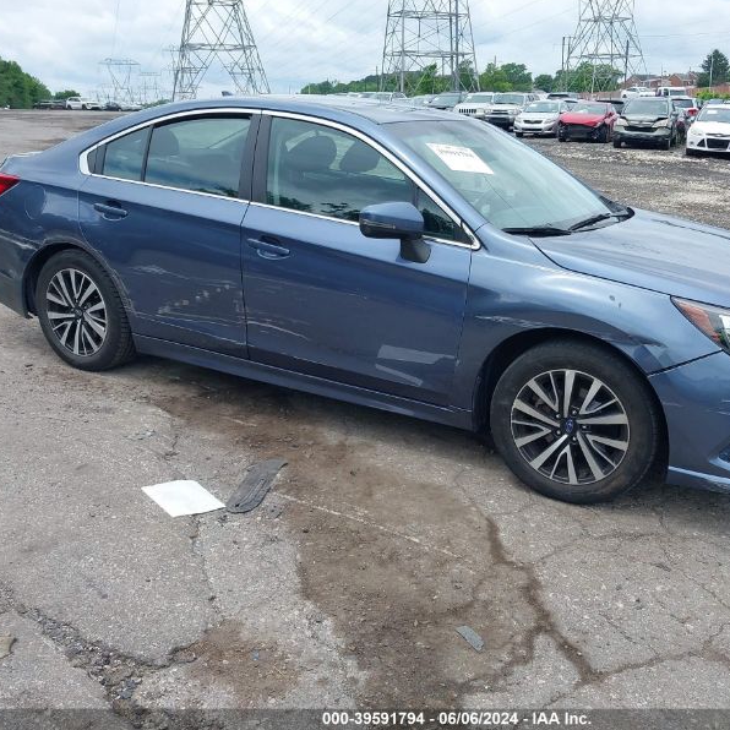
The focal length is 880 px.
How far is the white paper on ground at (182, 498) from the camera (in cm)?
380.3
